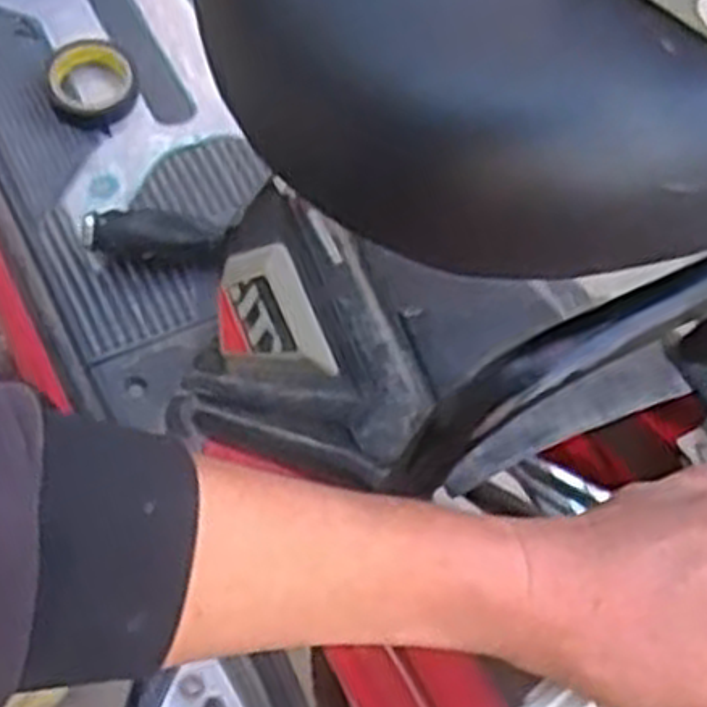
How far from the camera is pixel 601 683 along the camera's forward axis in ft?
1.247

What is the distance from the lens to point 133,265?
0.695m

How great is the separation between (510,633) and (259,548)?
0.292 ft

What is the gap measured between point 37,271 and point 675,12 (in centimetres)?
46.4

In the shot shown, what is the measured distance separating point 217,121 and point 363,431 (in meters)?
0.339

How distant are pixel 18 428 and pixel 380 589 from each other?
0.123 m

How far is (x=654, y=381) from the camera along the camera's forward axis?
508 millimetres

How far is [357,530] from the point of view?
36.2 centimetres

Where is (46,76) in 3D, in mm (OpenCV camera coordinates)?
(-202, -182, 739)

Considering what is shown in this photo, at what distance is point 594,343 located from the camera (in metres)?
0.389

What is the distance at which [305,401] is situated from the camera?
20.88 inches

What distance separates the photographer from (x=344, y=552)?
1.171ft

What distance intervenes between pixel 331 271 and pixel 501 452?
11.0 cm

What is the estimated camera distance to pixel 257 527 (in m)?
0.348

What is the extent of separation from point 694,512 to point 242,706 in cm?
33.4

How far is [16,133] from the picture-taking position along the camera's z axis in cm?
72.8

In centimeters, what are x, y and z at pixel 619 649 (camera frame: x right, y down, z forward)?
(8.1, 9.1, 37.5)

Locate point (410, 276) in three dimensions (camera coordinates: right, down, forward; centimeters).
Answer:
(2.4, -3.4, 51.7)
